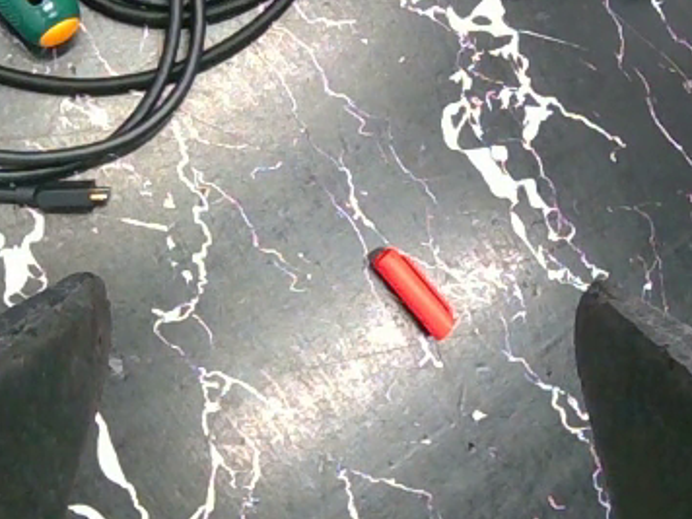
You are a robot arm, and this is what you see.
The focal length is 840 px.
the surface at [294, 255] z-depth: 341 mm
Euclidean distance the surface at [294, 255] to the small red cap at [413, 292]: 51 mm
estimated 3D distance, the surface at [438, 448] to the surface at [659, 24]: 224 mm
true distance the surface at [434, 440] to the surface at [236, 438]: 83 mm
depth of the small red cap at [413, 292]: 345 mm
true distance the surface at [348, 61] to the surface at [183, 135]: 76 mm
